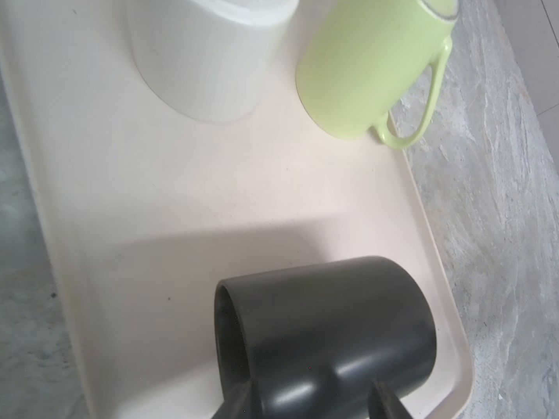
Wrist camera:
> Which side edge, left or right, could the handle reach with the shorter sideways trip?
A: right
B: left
A
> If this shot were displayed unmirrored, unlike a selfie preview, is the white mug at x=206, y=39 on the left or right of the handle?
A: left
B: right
A
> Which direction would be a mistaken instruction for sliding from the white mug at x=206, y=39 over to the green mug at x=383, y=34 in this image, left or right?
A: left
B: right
A
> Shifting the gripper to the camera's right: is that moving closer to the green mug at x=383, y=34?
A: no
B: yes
B
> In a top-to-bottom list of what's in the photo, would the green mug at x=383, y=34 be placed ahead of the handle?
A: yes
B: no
A
